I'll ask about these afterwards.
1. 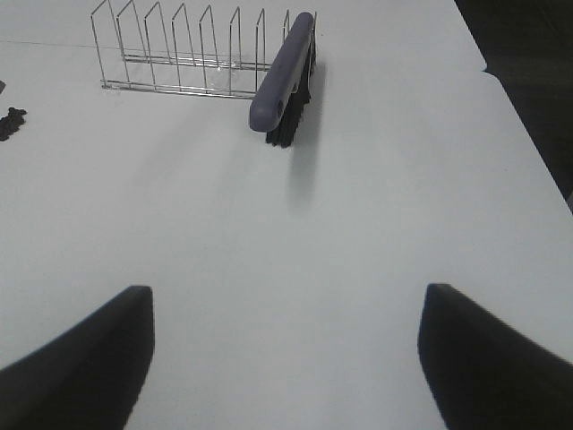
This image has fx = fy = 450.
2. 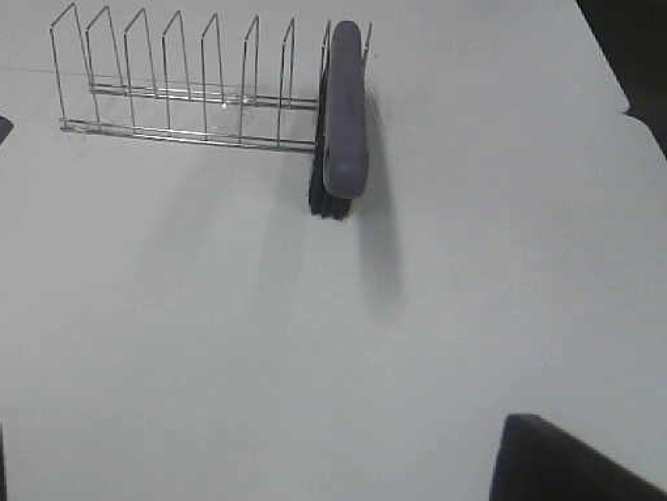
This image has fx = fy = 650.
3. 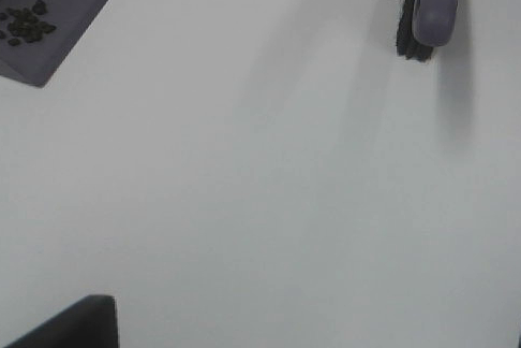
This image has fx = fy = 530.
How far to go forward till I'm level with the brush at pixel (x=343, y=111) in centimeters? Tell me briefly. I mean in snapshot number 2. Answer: 36.5 centimetres more.
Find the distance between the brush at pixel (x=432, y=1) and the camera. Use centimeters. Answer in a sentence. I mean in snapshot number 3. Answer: I'd estimate 35.8 centimetres.
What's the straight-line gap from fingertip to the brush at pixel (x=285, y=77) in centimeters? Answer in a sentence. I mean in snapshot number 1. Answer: It measures 35.8 centimetres.
